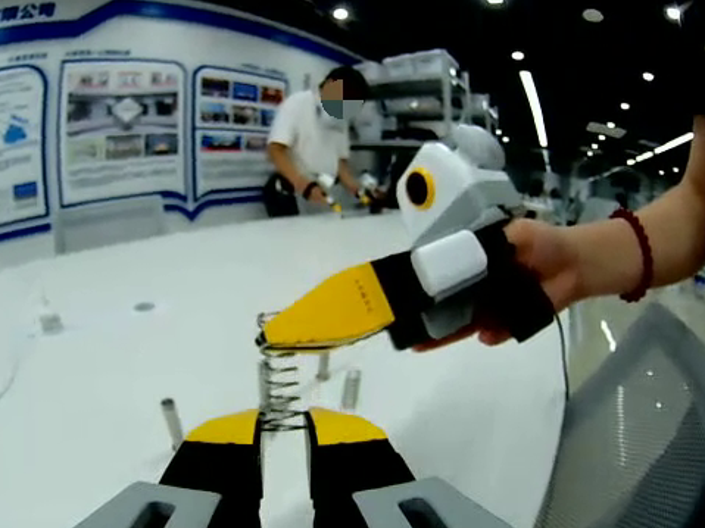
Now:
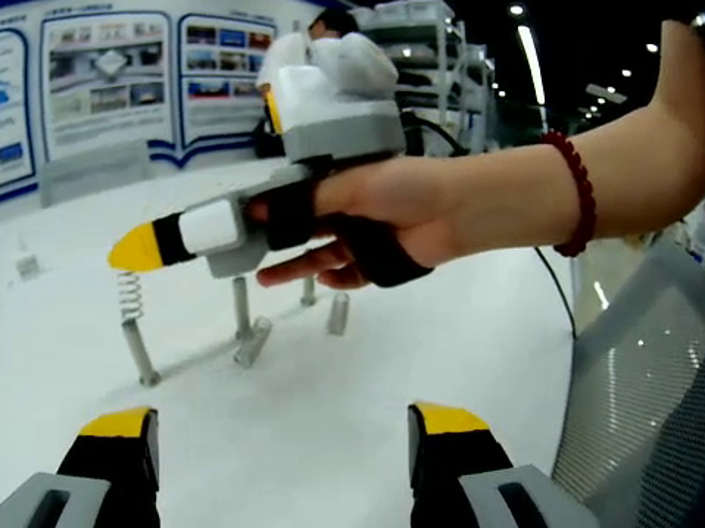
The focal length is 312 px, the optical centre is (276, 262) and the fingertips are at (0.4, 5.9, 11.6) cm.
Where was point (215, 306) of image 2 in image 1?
[241, 383]
